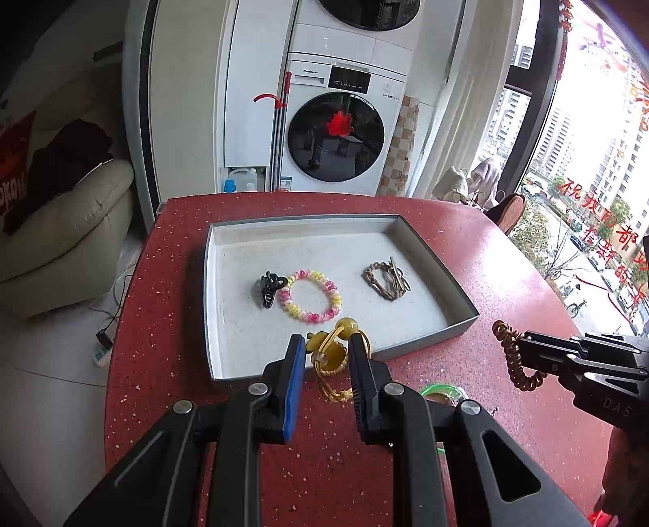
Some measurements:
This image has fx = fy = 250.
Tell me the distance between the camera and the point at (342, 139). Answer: 111.4 centimetres
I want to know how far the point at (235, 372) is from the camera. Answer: 20.4 centimetres
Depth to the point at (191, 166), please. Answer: 77.4 centimetres
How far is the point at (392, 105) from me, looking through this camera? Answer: 101.1 centimetres
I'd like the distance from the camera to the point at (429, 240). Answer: 41.8 centimetres
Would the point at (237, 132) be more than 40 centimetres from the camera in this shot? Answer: yes
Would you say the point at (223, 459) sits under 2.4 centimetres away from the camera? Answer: no
